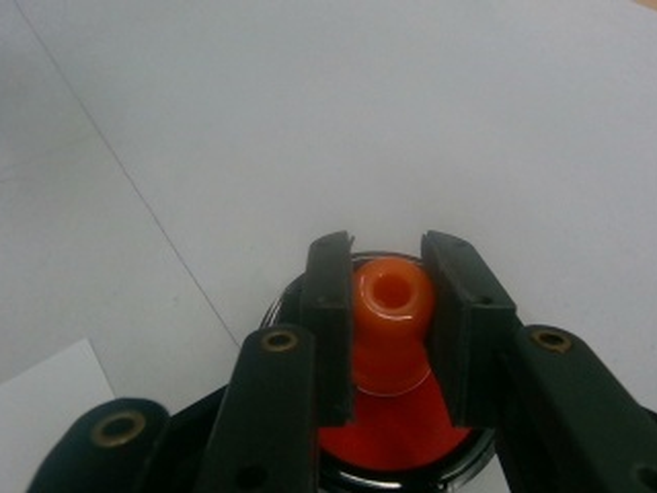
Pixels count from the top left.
What's the camera depth reading for pixel (462, 97) in centimetres?
20.5 centimetres
Report the depth value at pixel (625, 122). In centimetres, please.
19.3 centimetres
For pixel (378, 60) and pixel (255, 146), whose distance to the camera is larger?
Pixel (378, 60)
So how far away from us is pixel (185, 105) in this picture in centimetres?
20.2 centimetres
